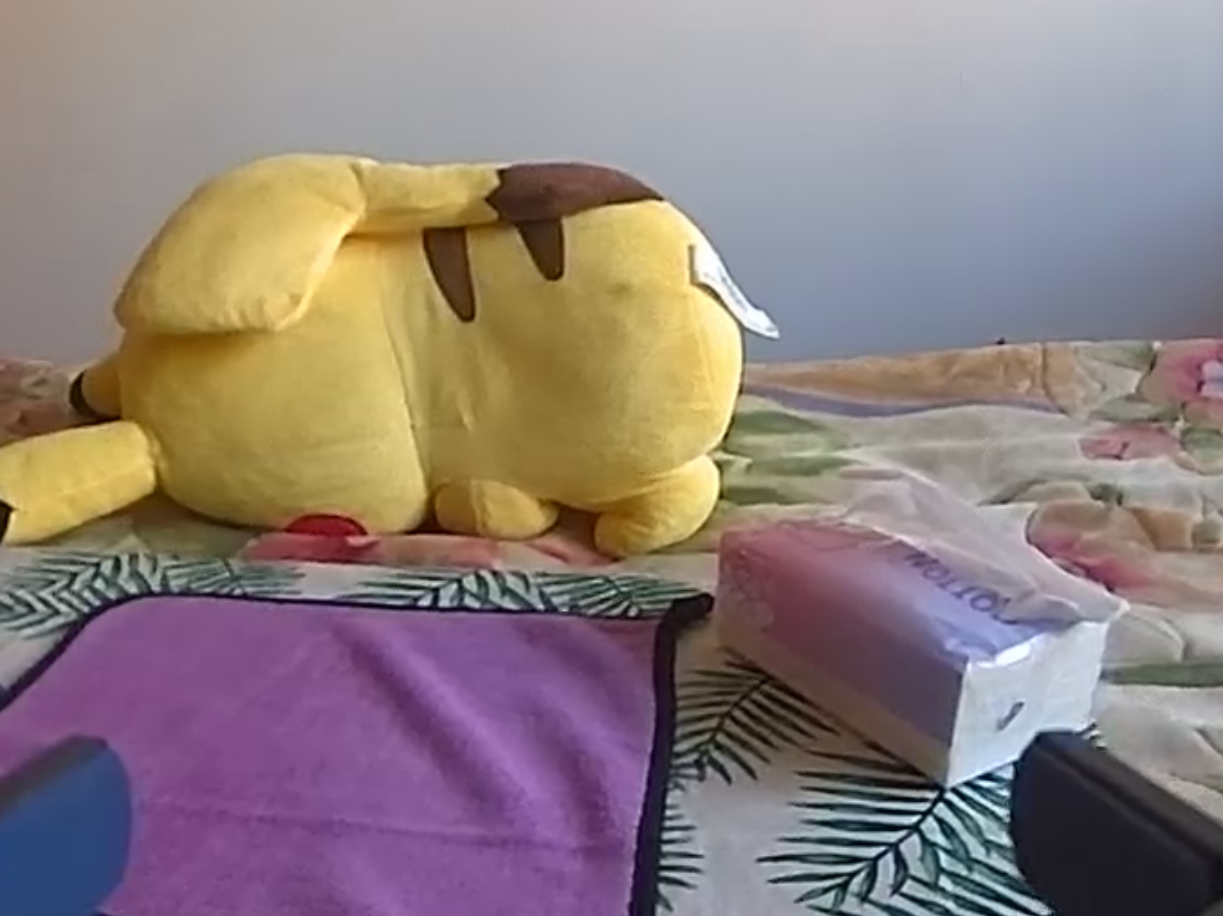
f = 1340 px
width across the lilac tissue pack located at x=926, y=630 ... 10.2 cm
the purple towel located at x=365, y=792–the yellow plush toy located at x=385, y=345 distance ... 34.2 cm
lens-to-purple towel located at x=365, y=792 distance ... 46.2 cm
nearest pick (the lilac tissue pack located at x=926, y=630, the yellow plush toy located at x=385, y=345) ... the lilac tissue pack
